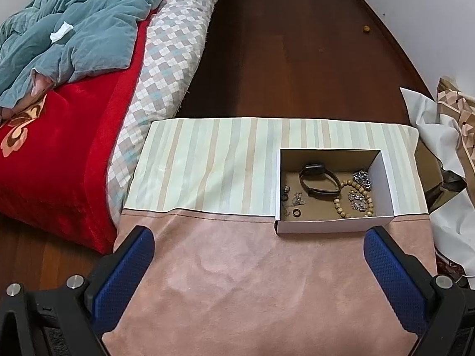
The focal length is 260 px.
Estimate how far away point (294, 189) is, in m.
0.44
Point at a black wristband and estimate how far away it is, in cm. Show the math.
Location: (312, 169)
Opposite edges: (319, 197), (320, 163)
Size in pixels = √((320 − 319)² + (197 − 163)²) = 34 px
Actual size ≈ 5.6 cm
Distance from the camera = focal length × actual size ÷ size in pixels = 260 × 5.6 ÷ 34 = 42.8 cm
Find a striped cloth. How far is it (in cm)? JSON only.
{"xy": [196, 164], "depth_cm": 47.8}
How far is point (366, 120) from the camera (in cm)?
109.7
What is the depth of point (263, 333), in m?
0.31
